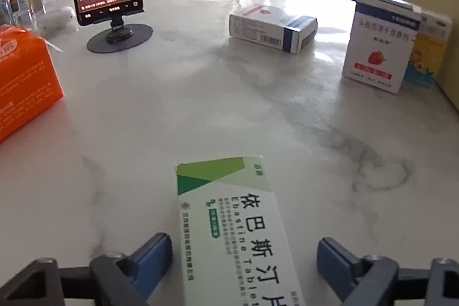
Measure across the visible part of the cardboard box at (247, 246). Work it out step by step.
Physical span ≈ 4.4 cm
Endpoints: (181, 253), (288, 243)
Apparent span = sqrt((288 - 181)^2 + (253 - 243)^2) = 107 px
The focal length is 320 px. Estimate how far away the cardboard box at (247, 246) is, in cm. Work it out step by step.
Depth = focal length * physical span / apparent span = 320 * 4.4 / 107 = 13.2 cm
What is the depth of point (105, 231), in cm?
16.5
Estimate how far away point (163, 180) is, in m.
0.193
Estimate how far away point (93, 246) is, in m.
0.158
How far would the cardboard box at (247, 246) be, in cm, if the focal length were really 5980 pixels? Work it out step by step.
Depth = focal length * physical span / apparent span = 5980 * 4.4 / 107 = 245.9 cm
